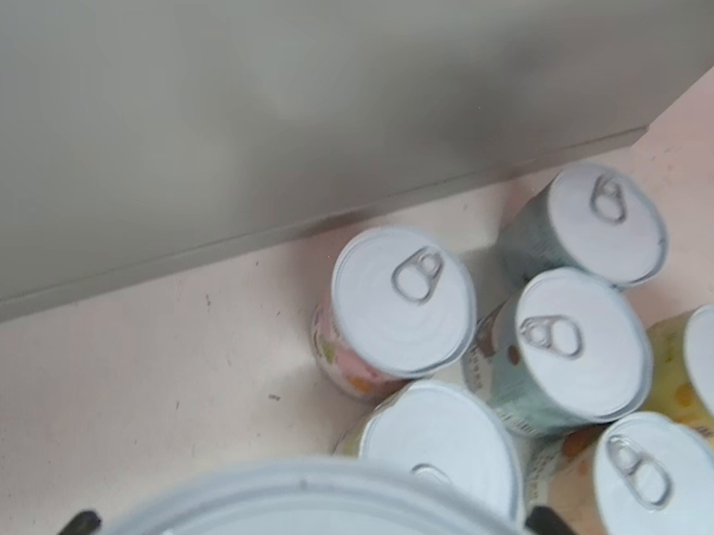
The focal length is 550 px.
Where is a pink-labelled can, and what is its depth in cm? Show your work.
Pixel: (394, 326)
Opposite edges: (363, 399), (429, 238)
Span in the image = sqrt((429 - 363)^2 + (399 - 238)^2) = 174 px
Actual span: about 8.7 cm
Distance = focal length * actual span / span in the image = 550 * 8.7 / 174 = 27.5 cm
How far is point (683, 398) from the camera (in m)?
0.286
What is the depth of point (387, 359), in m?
0.258
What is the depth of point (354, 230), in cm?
35.5
